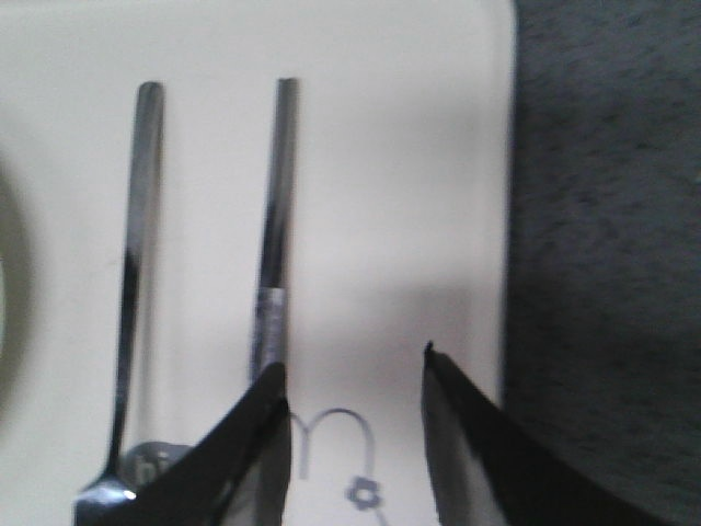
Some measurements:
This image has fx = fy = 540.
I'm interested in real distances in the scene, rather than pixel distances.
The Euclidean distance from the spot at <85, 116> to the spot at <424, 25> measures 130 mm.
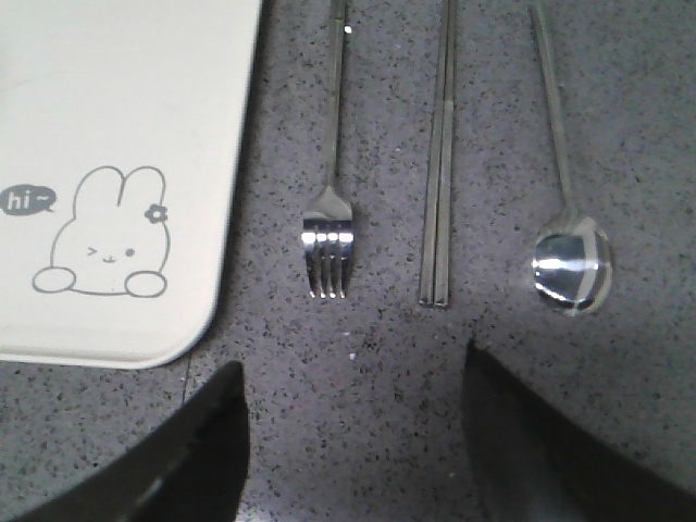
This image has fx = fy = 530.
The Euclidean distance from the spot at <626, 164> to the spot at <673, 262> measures 54 mm.
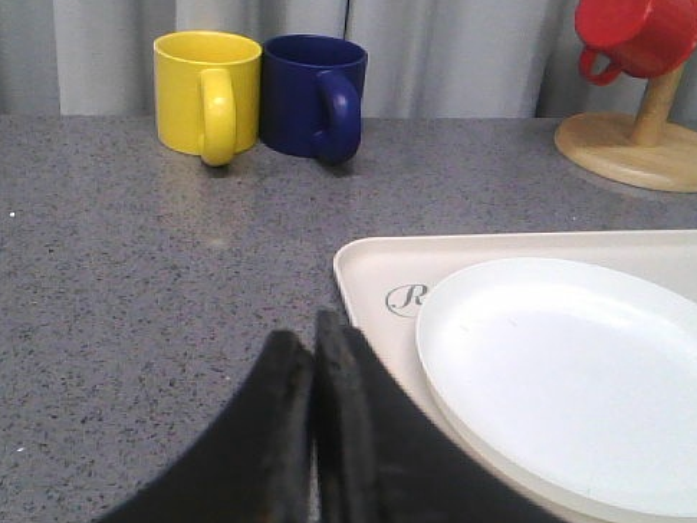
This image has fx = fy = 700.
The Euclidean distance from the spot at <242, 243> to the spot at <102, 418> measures 169 mm.
